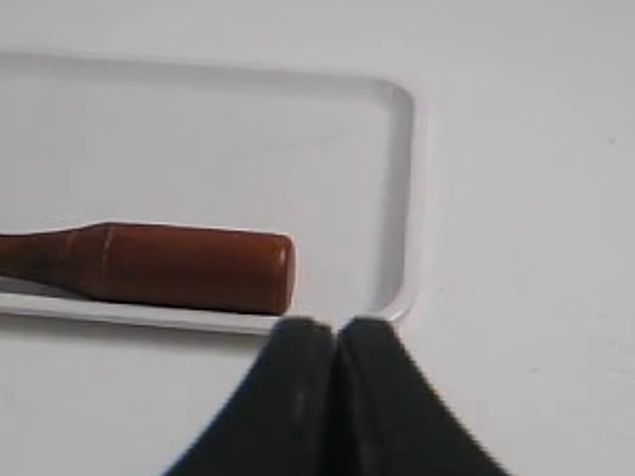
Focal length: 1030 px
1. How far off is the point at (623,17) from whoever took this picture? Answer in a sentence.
The picture puts the point at (623,17) at a depth of 0.619 m.
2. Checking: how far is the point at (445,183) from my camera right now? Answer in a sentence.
The estimated depth of the point at (445,183) from the camera is 0.472 m.
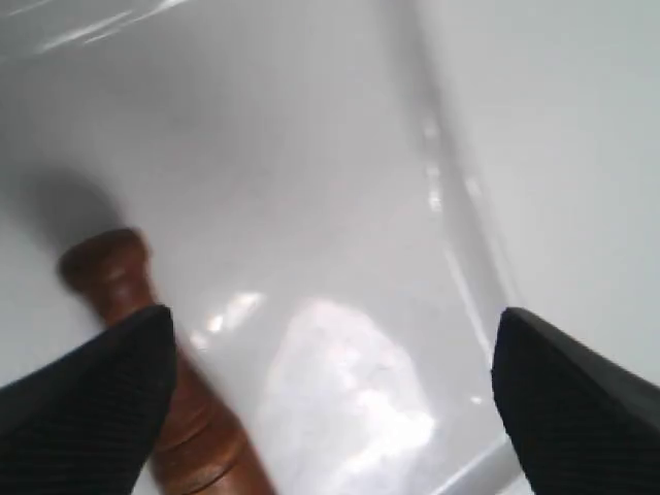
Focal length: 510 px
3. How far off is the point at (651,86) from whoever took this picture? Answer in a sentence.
The picture puts the point at (651,86) at a depth of 0.250 m.
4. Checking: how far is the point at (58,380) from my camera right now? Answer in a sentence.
The estimated depth of the point at (58,380) from the camera is 0.081 m.
